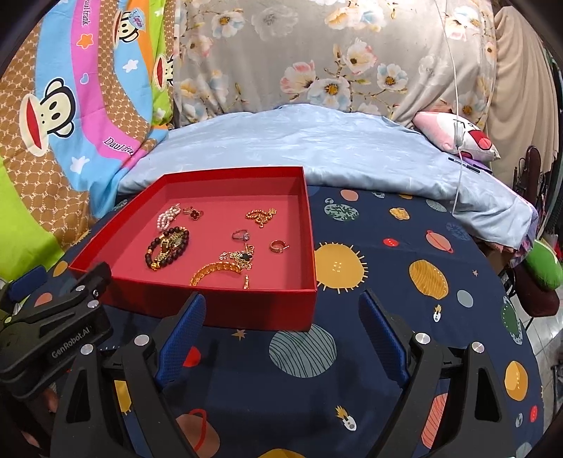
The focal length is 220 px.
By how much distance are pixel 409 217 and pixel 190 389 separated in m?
0.348

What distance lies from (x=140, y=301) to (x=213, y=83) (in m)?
1.137

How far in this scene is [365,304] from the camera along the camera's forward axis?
0.100 m

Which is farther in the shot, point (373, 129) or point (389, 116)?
point (389, 116)

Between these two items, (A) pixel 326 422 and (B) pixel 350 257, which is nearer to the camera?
(A) pixel 326 422

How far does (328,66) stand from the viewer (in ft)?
2.589

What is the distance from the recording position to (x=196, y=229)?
0.273 m

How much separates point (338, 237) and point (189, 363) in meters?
0.206

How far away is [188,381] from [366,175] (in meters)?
0.380

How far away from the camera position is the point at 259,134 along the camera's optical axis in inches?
24.20

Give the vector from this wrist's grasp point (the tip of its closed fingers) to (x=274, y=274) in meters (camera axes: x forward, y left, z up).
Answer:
(0.079, 0.009, 0.001)

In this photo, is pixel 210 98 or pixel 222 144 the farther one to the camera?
pixel 210 98

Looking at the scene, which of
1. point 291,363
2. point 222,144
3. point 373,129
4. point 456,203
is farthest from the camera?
point 373,129

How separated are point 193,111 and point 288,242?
110.8 centimetres

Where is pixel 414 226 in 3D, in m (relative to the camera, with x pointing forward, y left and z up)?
(0.278, -0.193, 0.015)

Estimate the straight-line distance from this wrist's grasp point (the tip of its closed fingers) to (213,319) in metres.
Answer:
0.064

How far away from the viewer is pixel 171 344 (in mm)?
69

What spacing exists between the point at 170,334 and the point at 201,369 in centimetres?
8.1

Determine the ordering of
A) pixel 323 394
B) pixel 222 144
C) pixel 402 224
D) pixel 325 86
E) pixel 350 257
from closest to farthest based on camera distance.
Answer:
pixel 323 394 < pixel 350 257 < pixel 402 224 < pixel 222 144 < pixel 325 86

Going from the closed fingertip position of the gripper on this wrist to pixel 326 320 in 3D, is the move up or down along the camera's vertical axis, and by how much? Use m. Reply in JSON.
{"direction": "down", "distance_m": 0.031}

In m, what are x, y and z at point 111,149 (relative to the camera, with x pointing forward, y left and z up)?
(0.414, 0.462, 0.235)

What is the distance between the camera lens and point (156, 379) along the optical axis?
0.052m

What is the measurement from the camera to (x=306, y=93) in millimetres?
918

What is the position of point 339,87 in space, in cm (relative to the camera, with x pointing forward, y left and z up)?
(86.7, -27.9, 74.0)

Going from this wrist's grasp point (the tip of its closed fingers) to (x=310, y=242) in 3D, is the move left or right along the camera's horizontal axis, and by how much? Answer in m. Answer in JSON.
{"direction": "right", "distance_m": 0.021}

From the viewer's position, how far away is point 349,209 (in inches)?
12.32

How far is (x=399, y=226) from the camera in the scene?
0.916 feet
